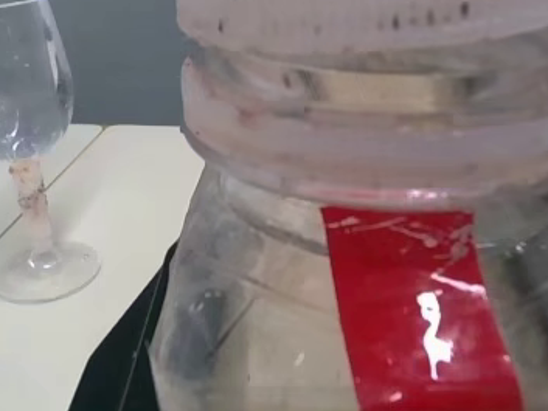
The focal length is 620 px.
Q1. Can you tell how far the spot at pixel 22,264 is from the camera? I need it in cm. Return JSON.
A1. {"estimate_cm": 43.0}

Q2. When you look at this picture and think about how far things are from the camera, which would you say is nearer, the spot at pixel 45,259 or the spot at pixel 28,141? Return JSON.
A2. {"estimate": "spot at pixel 28,141"}

Q3. What is the distance between the camera and the spot at pixel 41,196? I need it in cm. Return JSON.
A3. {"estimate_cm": 41.5}

Q4. How far back from the lens is the spot at pixel 44,131? I need it in cm. Return JSON.
A4. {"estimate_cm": 35.5}

Q5. How far back from the lens is the spot at pixel 112,374? I need it in cm. Return JSON.
A5. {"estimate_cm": 6.8}

Q6. What is the direct line distance between the spot at pixel 44,131 and the spot at pixel 112,374? I need it in cm. Return JSON.
A6. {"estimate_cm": 31.5}

Q7. Distance of the spot at pixel 70,290 from the lens? I need it in cm. Return JSON.
A7. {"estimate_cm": 40.4}

